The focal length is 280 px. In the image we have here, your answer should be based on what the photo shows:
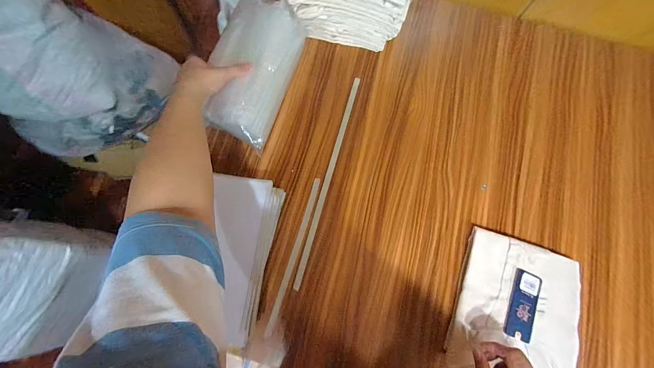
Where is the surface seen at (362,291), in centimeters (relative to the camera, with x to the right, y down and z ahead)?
(6.9, 21.2, 54.4)

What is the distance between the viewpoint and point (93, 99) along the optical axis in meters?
0.98

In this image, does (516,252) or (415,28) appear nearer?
(516,252)

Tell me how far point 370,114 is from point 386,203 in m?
0.21

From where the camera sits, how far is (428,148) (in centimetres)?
61.5

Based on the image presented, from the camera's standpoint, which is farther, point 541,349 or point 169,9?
point 169,9

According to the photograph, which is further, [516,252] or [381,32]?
[381,32]

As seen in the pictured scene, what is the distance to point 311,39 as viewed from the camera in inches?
26.23

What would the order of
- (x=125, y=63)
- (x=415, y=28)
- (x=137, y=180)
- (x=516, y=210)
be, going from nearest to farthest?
(x=137, y=180), (x=516, y=210), (x=415, y=28), (x=125, y=63)

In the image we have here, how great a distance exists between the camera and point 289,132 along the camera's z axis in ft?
2.01

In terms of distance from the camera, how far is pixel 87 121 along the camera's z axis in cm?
100.3

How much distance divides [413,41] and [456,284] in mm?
562

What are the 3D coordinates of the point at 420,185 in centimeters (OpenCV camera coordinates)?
(20.1, 0.3, 59.5)

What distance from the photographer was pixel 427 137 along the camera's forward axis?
62.1 centimetres

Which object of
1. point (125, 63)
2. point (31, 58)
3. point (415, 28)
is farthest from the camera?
point (125, 63)

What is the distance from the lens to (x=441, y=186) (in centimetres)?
59.4

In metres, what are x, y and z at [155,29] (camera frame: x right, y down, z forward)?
(-0.838, -0.758, 1.352)

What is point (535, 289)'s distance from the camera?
0.51m

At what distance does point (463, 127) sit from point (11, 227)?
1.33m

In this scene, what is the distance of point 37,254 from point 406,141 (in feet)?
3.72

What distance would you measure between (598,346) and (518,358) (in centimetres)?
25.7

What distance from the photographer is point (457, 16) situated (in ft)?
2.27

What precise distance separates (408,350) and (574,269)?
1.177 ft
